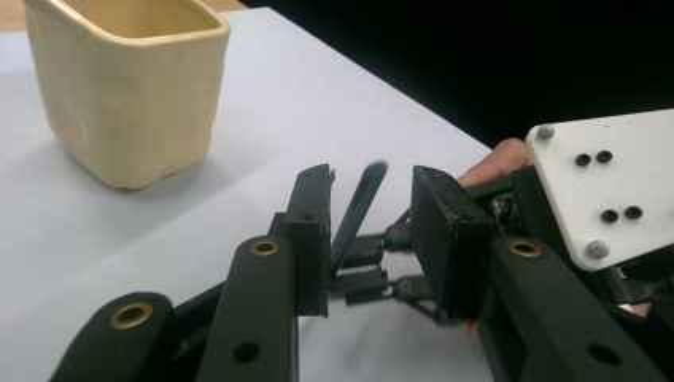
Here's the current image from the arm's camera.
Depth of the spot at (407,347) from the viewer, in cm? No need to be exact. approximately 23 cm
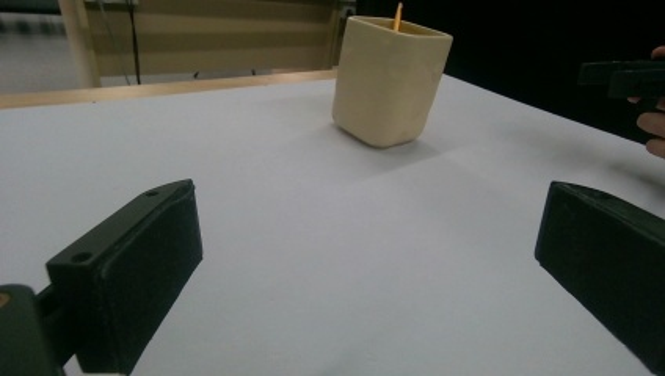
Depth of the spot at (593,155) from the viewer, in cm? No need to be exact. approximately 43 cm
